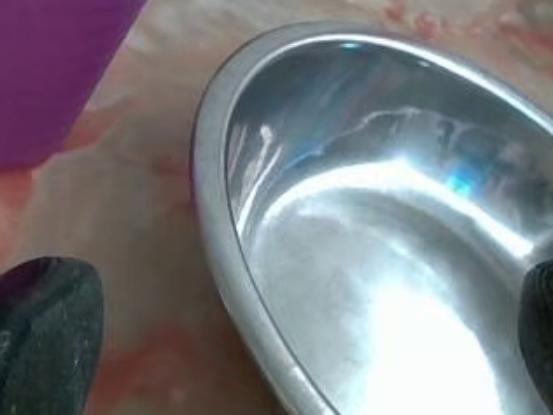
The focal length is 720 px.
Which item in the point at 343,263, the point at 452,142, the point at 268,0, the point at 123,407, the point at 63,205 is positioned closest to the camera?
the point at 123,407

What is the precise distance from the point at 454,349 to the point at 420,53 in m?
0.093

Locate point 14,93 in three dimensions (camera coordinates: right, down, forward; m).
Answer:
(-0.058, -0.025, 0.158)

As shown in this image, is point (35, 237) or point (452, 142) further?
point (452, 142)

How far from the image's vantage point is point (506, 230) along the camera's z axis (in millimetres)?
248

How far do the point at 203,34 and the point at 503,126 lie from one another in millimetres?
111

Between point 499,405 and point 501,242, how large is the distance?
61 mm

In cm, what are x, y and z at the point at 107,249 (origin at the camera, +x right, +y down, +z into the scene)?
(-4.4, 1.1, 18.2)

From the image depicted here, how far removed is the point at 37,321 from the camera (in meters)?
0.074

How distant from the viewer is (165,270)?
0.609 feet

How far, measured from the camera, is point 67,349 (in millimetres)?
85

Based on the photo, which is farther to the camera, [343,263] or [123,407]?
[343,263]

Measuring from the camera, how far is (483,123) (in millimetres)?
244

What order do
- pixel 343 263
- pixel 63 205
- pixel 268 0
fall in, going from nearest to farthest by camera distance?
pixel 63 205 < pixel 343 263 < pixel 268 0

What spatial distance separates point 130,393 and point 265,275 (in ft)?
0.173

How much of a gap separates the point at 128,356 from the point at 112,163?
6.1 cm

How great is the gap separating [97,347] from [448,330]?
0.142m

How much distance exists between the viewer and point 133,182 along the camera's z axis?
20.0 centimetres

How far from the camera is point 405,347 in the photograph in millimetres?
208

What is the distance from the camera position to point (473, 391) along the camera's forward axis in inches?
8.25

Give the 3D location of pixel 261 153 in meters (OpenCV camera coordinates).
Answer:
(-0.004, -0.015, 0.197)

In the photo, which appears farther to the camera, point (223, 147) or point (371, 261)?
point (371, 261)

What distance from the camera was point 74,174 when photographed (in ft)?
0.634
